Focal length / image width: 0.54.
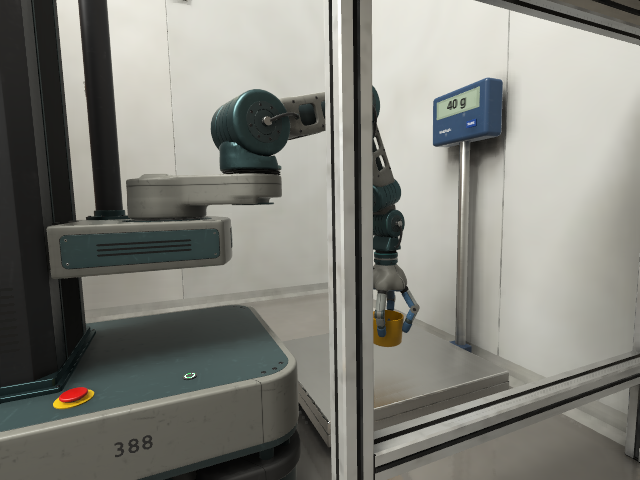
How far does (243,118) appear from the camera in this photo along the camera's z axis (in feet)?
1.885

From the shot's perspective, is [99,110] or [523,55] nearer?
[99,110]

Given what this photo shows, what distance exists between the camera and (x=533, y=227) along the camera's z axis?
3.071 feet

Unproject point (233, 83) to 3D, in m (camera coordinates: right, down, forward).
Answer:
(-0.441, -0.798, 1.793)

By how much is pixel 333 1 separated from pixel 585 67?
29.47 inches

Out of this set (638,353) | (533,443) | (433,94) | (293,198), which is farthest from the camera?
(293,198)

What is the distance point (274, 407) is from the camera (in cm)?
54.8

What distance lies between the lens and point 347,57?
0.360 m

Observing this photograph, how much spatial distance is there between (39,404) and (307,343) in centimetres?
72.2

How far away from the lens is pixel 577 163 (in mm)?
826

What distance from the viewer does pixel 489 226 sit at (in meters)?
1.065

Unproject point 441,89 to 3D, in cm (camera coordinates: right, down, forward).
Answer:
(42.0, -52.0, 121.6)

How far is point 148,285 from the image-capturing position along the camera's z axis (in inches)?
67.74

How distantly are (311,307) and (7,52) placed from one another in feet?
4.830

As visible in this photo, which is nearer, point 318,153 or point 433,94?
point 433,94

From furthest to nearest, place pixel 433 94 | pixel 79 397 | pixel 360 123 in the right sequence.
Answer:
pixel 433 94, pixel 79 397, pixel 360 123

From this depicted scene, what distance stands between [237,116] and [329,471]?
0.677 metres

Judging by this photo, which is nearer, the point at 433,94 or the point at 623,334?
the point at 623,334

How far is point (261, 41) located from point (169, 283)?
4.361 ft

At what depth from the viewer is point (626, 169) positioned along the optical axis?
73.9 cm

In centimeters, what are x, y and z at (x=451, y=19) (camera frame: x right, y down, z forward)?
(43.2, -72.4, 115.6)

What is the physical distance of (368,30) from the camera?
0.366 metres

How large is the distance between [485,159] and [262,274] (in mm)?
1274
